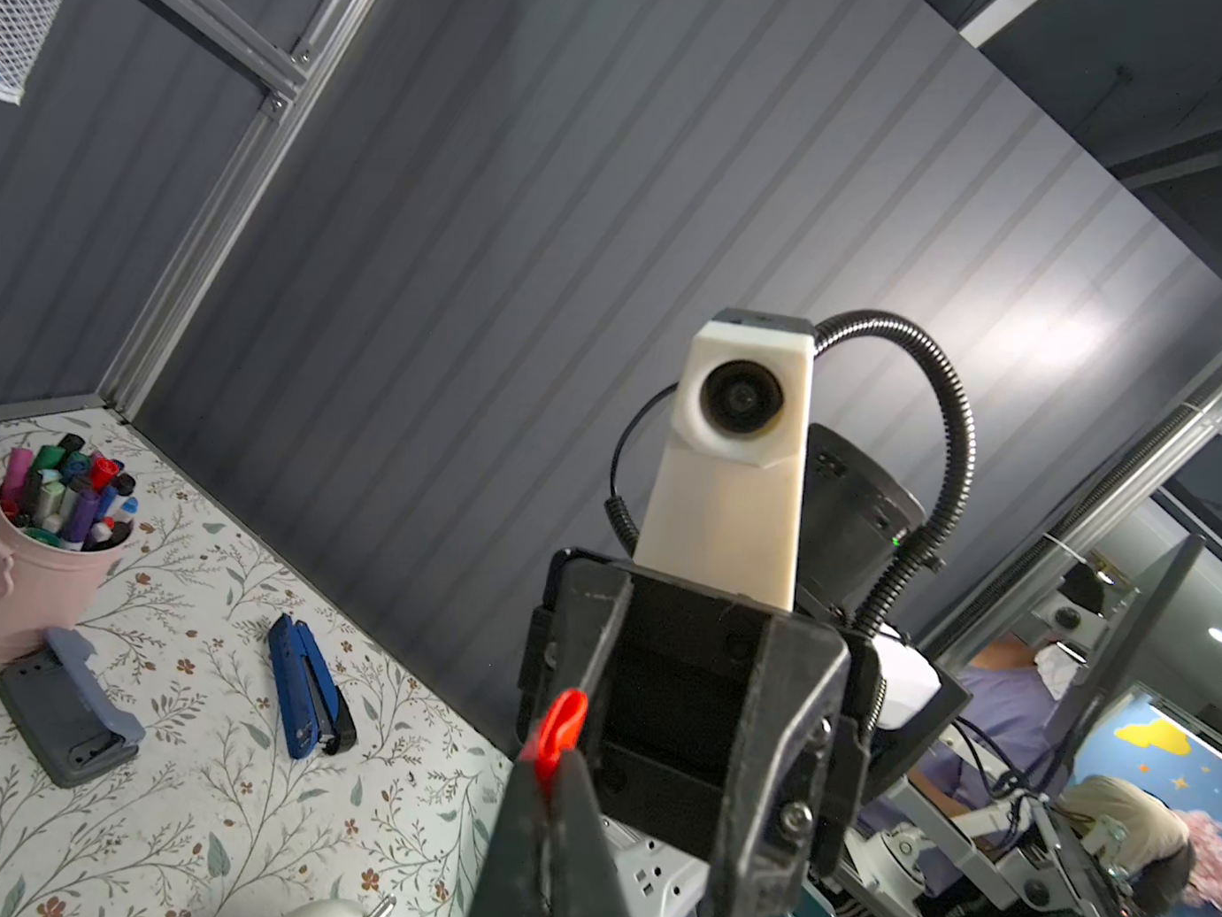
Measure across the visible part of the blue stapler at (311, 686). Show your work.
True span ≈ 13.6 cm
Edge pixels: (298, 620), (324, 752)
Span in pixels = √((324 − 298)² + (752 − 620)²) = 135 px
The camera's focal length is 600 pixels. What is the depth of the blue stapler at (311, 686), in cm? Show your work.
Depth = focal length × true span / span in pixels = 600 × 13.6 / 135 = 60.4 cm
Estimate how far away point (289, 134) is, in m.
0.738
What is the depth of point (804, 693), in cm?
15.1
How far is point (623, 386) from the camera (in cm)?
74.3
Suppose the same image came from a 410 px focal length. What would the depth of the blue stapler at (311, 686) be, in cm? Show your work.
Depth = focal length × true span / span in pixels = 410 × 13.6 / 135 = 41.3 cm
